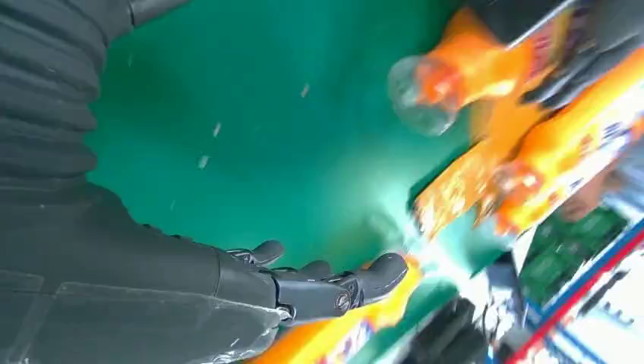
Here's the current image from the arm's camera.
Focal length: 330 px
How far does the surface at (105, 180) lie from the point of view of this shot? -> Roughly 19.1 cm.
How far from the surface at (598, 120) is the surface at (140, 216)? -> Roughly 51.8 cm.
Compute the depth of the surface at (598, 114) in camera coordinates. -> Roughly 41.0 cm.
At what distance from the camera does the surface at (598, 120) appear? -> Roughly 41.1 cm.
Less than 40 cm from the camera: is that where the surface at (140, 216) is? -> Yes.
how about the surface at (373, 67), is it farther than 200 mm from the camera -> Yes.
